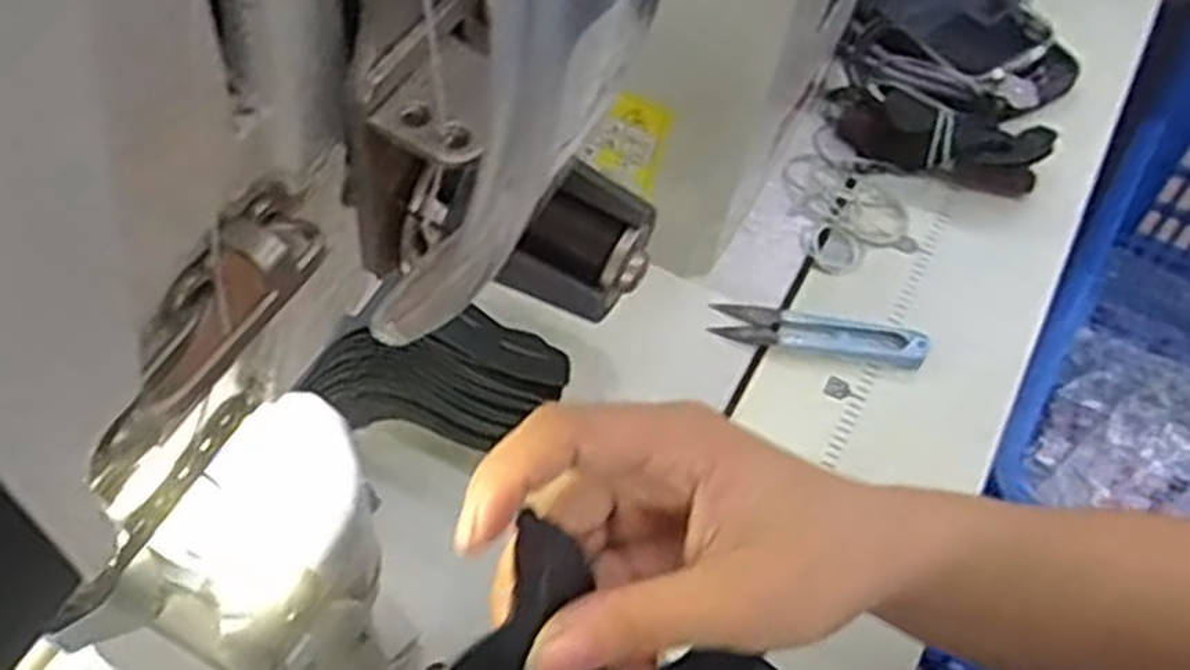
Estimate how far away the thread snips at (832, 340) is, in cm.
50.6
